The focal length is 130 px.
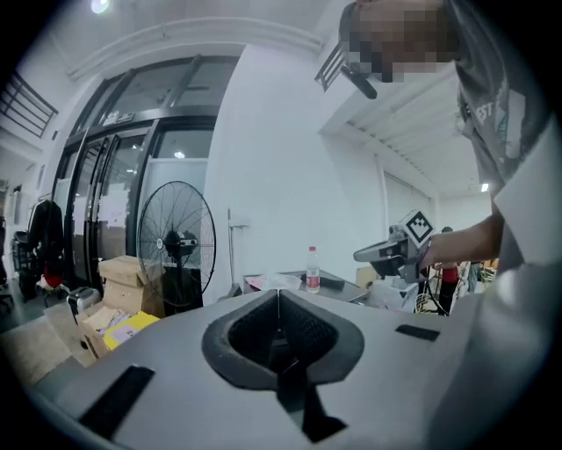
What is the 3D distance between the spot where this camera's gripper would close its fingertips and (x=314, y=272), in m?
0.535

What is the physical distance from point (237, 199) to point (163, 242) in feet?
2.171

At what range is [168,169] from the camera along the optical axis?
1241 millimetres

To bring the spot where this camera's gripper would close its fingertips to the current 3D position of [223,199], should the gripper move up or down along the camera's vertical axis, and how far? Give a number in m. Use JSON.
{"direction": "up", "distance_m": 0.279}

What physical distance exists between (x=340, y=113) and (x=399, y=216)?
218.7 centimetres

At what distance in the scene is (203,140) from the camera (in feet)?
4.630

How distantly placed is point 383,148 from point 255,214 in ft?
7.705

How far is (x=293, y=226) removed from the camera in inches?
49.41

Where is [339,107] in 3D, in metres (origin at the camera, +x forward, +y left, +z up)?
(1.019, -0.605, 1.197)

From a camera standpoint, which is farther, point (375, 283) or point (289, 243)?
point (375, 283)

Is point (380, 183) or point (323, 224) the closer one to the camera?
point (323, 224)

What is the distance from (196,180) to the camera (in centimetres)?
132.7

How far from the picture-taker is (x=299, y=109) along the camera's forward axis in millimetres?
1359

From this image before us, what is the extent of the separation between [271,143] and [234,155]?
1.305ft

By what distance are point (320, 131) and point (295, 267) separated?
1.613 meters

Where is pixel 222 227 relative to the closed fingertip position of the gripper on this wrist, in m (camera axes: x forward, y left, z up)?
(0.938, 0.482, 0.037)

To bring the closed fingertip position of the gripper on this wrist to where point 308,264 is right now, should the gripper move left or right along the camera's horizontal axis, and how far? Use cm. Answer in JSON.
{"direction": "right", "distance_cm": 13.0}

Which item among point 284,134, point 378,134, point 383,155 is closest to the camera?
point 284,134

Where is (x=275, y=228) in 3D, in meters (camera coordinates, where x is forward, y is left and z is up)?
(1.203, 0.042, -0.034)

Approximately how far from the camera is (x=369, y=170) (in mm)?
1647

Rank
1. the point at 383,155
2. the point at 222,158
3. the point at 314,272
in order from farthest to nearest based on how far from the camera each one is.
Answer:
the point at 383,155 > the point at 222,158 > the point at 314,272

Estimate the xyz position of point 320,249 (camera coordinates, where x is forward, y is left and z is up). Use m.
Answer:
(1.330, -0.425, -0.249)

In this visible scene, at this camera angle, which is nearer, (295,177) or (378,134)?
(295,177)

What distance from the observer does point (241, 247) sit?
3.639 feet

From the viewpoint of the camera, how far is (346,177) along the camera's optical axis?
1490 millimetres

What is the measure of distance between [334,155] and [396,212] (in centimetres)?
173.2

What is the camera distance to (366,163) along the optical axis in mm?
1644
